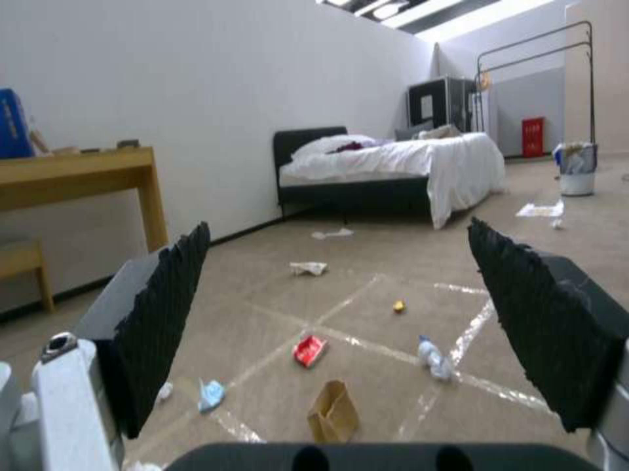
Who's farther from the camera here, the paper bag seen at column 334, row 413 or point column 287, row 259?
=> point column 287, row 259
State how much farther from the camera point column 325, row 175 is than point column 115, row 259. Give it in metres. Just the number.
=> 0.68
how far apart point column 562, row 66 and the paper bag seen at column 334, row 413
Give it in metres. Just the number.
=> 6.48
